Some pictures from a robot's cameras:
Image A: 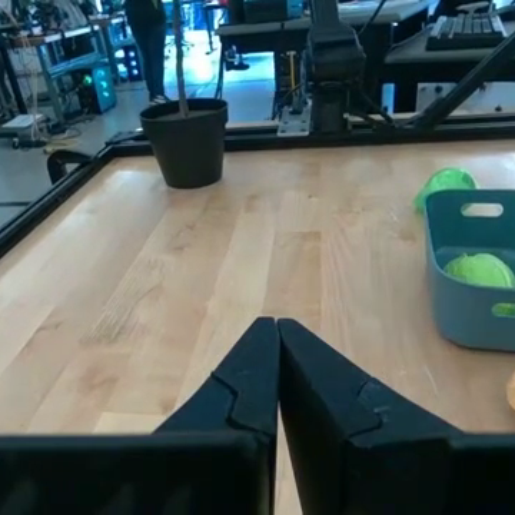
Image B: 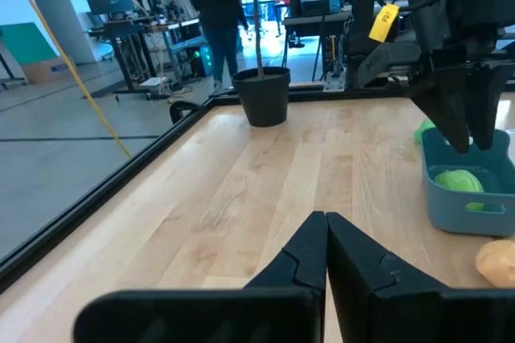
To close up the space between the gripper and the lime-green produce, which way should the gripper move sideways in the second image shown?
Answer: right
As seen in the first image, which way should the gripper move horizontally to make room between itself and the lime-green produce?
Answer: left
